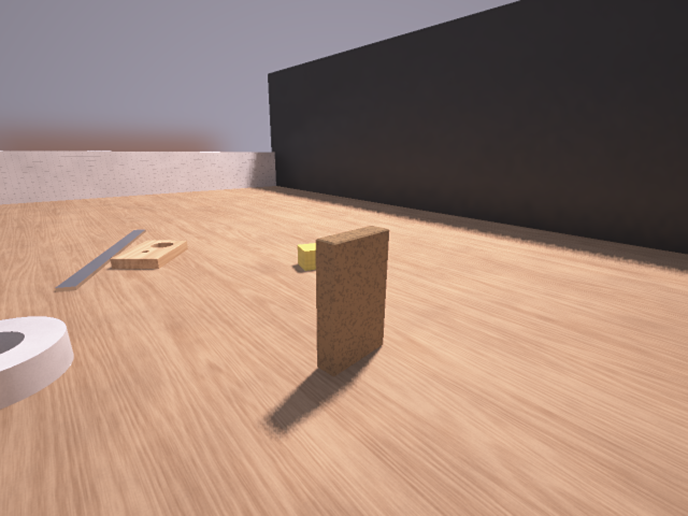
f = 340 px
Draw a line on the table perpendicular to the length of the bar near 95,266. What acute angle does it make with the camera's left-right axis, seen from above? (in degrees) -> About 16 degrees
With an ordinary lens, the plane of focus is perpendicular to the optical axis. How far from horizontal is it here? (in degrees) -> About 72 degrees
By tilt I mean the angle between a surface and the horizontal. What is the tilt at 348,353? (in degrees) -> About 90 degrees
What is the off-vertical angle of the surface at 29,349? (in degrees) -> About 90 degrees
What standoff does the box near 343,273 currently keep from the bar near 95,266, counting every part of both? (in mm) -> About 241 mm
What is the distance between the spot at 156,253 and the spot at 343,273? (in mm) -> About 277 mm
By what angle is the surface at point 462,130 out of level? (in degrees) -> About 90 degrees
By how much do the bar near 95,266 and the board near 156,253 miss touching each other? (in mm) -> About 10 mm
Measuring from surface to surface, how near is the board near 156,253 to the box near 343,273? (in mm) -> About 238 mm
